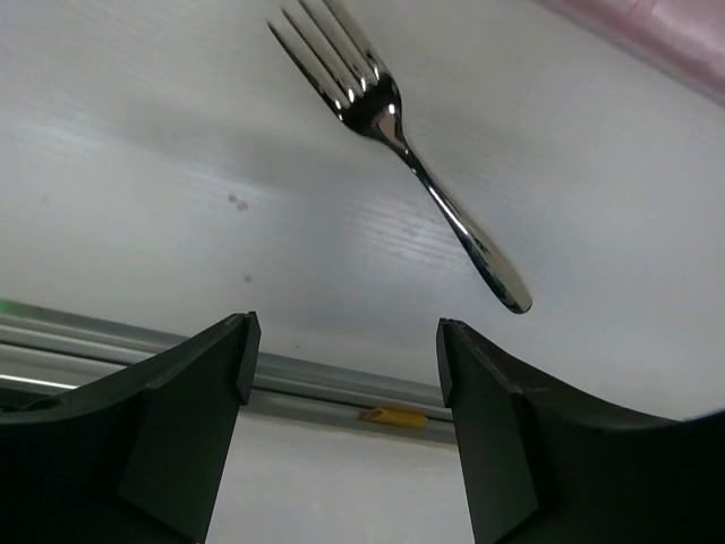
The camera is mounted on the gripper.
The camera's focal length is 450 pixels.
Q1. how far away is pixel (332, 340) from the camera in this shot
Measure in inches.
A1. 9.7 inches from the camera.

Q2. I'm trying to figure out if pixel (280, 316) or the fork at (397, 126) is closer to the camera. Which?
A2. Looks like the fork at (397, 126).

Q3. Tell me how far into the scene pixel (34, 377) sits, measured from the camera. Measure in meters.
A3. It's about 0.230 meters away.

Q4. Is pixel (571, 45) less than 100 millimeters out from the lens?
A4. no

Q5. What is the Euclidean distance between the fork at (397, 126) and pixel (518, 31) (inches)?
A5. They're about 2.3 inches apart.

